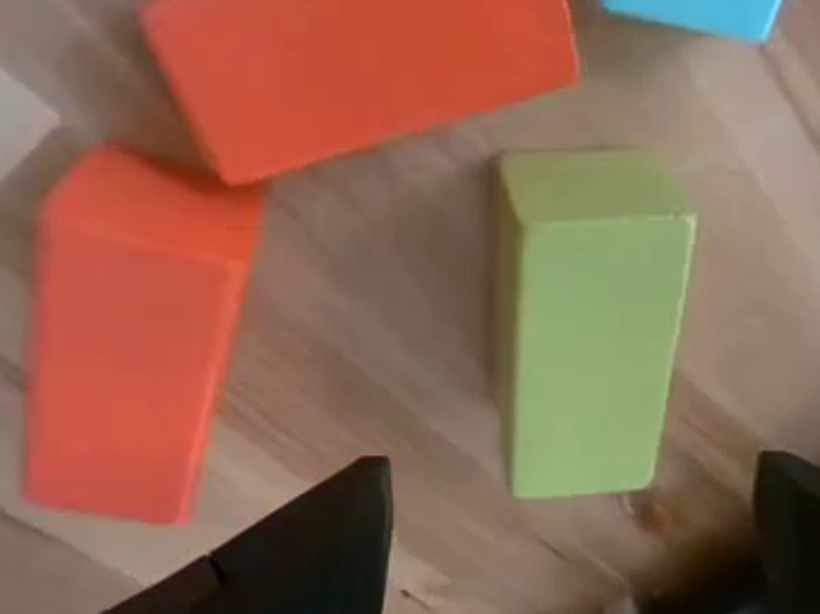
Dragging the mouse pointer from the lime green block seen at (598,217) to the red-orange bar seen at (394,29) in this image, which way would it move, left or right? left
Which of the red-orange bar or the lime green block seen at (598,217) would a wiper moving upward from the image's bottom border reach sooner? the lime green block
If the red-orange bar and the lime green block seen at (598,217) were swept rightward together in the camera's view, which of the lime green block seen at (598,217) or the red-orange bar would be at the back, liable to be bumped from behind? the red-orange bar
